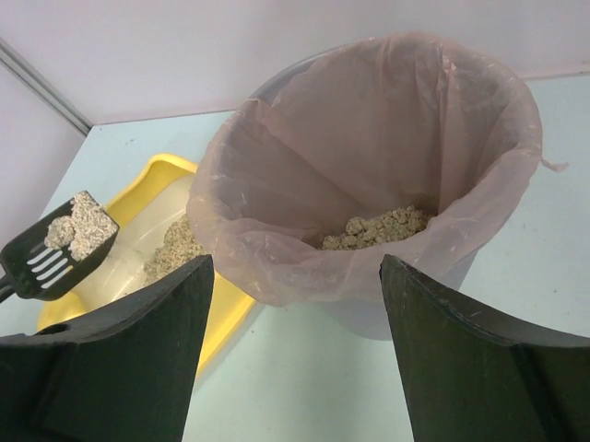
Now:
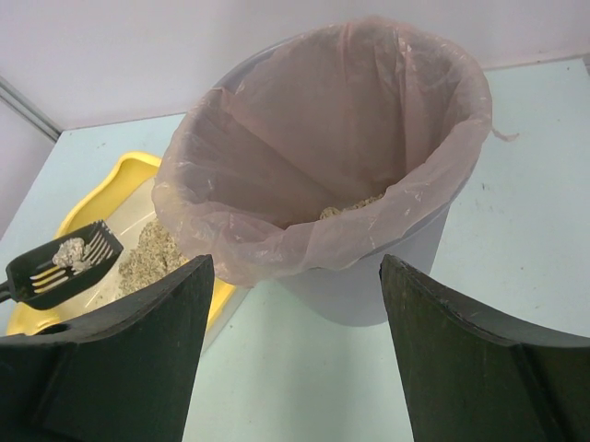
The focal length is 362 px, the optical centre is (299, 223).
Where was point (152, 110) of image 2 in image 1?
[181, 109]
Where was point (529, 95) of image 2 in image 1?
[570, 108]
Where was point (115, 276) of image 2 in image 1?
[140, 274]
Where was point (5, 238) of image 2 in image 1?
hidden
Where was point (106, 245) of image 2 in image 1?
moved
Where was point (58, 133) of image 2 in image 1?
[88, 127]
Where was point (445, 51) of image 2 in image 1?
[492, 72]
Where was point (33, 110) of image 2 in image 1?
[66, 104]
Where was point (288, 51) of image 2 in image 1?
[326, 63]
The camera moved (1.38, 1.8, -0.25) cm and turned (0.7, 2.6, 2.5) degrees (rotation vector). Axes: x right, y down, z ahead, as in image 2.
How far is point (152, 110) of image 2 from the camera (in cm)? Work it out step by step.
Same point in image 1: (181, 109)
Lens distortion: small
With the camera's turn undone = (181, 109) rotated by (-0.7, -2.6, -2.5) degrees = (158, 118)
Shift in y = 118 - 110 = 8 px, too small to triangulate
Depth ≈ 81.7 cm
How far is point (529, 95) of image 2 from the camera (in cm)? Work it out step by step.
Same point in image 1: (570, 108)
Lens distortion: small
With the camera's turn undone = (570, 108) rotated by (-0.7, -2.6, -2.5) degrees = (539, 105)
Shift in x = 539 - 529 = 10 px
Pixels from centre = 539 - 299 = 240 px
Depth = (focal length × move right - pixels from centre × move ahead) / shift = (362 × 1.38 - 240 × (-0.25)) / 10 = (499.56 - (-60)) / 10 = 559.56 / 10 = 56.0 cm
